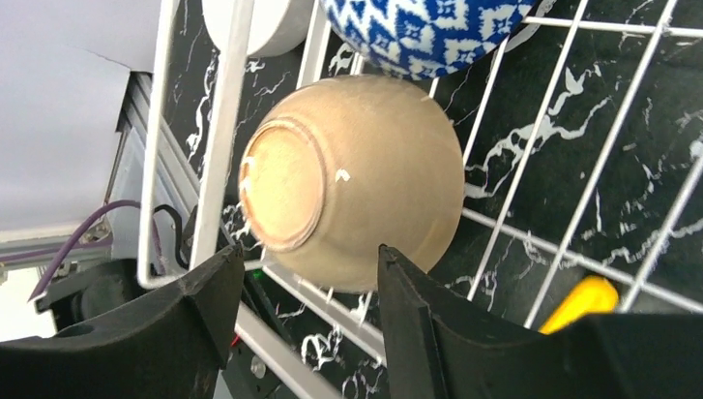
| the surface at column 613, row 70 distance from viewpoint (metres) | 0.19 |
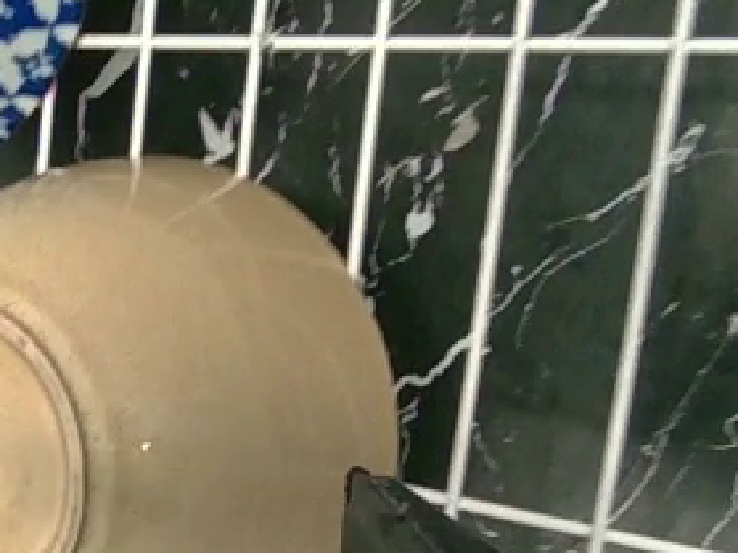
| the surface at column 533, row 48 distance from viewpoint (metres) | 0.26 |
